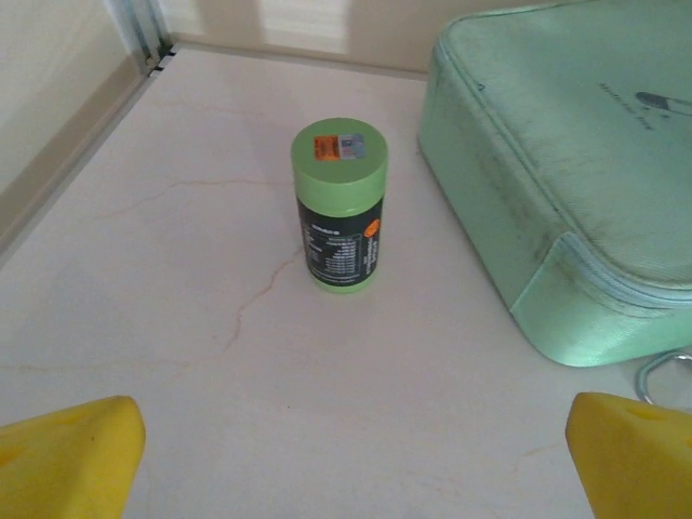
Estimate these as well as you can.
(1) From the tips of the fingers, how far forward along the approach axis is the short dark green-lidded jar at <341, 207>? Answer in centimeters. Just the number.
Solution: 13.6
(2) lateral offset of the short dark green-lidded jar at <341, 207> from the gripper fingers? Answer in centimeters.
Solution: left by 0.5
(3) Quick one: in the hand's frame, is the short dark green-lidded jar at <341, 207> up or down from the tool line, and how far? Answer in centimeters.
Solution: up by 0.2
